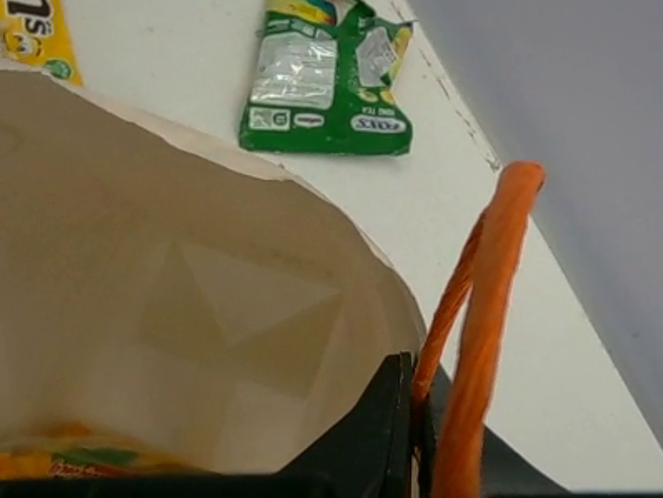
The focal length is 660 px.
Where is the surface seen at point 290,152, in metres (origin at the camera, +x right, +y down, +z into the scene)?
(-0.029, -0.072, 0.505)

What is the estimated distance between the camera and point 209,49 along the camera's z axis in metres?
0.50

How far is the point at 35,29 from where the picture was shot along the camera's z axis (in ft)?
1.41

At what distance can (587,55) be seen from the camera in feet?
1.76

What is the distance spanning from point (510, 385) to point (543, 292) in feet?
0.33

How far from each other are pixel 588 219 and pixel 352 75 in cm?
27.5

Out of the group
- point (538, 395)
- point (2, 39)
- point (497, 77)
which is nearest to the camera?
point (2, 39)

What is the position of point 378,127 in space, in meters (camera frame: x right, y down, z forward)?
(0.037, -0.093, 0.509)

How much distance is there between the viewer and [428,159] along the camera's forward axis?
570 mm

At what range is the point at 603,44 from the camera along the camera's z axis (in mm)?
521

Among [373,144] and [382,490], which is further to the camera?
[373,144]

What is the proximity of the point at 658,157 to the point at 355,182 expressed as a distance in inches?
10.16

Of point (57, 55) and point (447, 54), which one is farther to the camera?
point (447, 54)

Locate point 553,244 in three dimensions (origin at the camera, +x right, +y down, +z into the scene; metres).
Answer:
(0.216, -0.005, 0.617)

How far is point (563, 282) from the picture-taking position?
609 mm

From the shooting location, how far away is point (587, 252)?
24.37 inches

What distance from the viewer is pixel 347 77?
1.617ft

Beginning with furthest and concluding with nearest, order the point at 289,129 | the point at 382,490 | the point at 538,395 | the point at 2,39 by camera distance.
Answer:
the point at 538,395
the point at 289,129
the point at 2,39
the point at 382,490

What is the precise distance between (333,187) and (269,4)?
14.7 cm

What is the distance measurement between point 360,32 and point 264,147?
122 mm

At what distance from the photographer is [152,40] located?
1.573ft

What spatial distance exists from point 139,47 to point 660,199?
43.2 cm

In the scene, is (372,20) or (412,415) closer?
(412,415)
